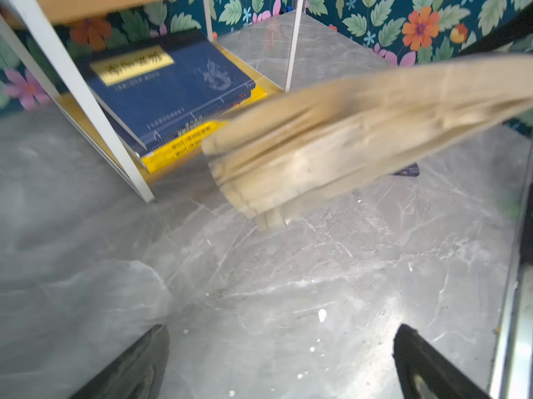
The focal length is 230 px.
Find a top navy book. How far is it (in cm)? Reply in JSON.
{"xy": [164, 80], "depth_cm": 29.6}
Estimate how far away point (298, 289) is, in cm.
28.5
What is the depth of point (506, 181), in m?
0.449
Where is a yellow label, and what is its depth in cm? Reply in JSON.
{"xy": [116, 69], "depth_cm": 27.8}
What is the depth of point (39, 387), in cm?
20.7
